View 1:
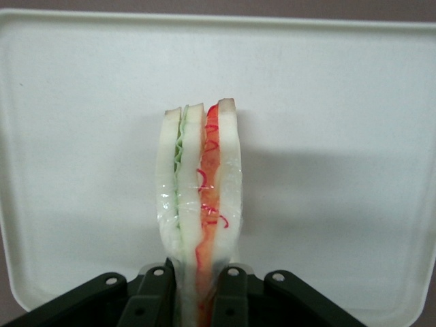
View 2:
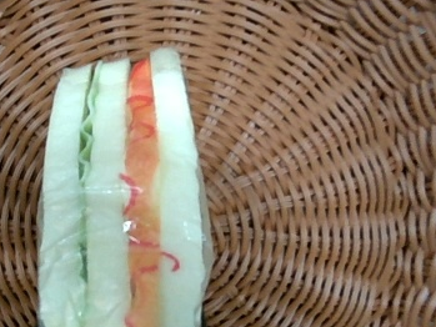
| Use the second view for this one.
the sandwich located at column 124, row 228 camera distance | 0.14 m |
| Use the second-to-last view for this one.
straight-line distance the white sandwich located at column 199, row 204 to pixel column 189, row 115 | 0.06 m |
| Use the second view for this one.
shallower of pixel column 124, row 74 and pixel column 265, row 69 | pixel column 124, row 74 |
